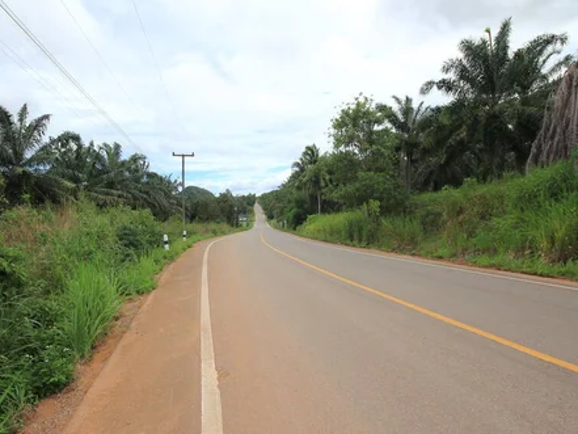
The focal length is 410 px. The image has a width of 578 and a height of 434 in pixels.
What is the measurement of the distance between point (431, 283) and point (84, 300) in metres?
6.95

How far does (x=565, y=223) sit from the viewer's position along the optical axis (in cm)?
1125

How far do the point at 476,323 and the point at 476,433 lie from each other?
2970 millimetres

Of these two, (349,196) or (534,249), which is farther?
(349,196)

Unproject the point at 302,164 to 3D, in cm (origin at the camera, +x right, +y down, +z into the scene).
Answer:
(183, -775, 6080)

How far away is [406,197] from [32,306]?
20.4m

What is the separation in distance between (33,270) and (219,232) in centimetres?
4954

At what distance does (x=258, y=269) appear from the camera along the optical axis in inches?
504

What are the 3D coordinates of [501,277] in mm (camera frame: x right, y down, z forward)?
(5057, 1455, 10007)

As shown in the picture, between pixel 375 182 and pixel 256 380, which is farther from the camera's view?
pixel 375 182

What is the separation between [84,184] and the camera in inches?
1340

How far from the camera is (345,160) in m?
26.6

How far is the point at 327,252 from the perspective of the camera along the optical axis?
1878 cm

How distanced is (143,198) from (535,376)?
4113 centimetres

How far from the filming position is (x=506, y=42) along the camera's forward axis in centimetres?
2792

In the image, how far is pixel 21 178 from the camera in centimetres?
2650

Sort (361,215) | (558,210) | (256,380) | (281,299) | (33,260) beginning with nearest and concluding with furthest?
1. (256,380)
2. (33,260)
3. (281,299)
4. (558,210)
5. (361,215)

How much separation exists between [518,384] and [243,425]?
8.13 feet

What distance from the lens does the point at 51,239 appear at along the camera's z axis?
823 centimetres

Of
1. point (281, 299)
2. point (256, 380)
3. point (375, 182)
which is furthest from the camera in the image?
point (375, 182)

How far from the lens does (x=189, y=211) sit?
66259 millimetres

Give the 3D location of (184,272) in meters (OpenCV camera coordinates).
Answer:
(-3.42, 1.79, 12.92)
